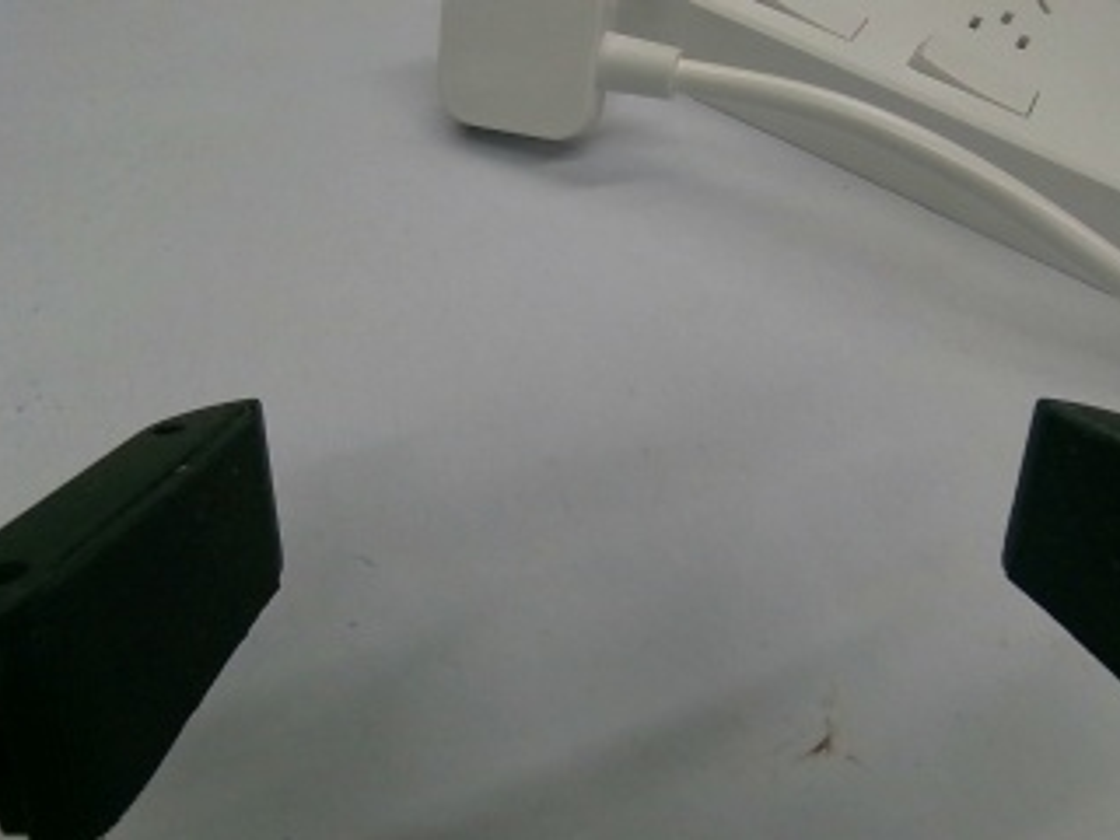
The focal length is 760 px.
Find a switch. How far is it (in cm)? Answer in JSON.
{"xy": [943, 61], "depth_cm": 18.1}
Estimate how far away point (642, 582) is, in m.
0.13
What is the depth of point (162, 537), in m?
0.07
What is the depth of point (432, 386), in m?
0.14
